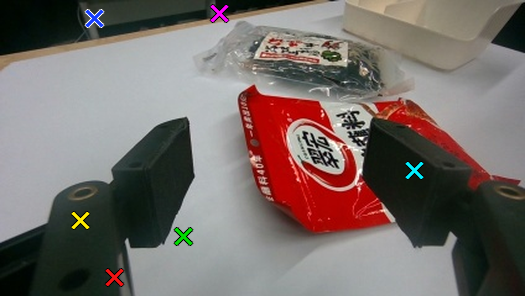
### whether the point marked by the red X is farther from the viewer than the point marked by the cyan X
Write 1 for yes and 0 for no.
0

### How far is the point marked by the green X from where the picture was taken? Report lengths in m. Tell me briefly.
The depth is 0.183 metres.

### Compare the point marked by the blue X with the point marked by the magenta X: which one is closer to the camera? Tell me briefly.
The point marked by the blue X, by the look of it.

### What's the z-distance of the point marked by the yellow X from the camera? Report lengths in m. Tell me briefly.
Estimated at 0.061 metres.

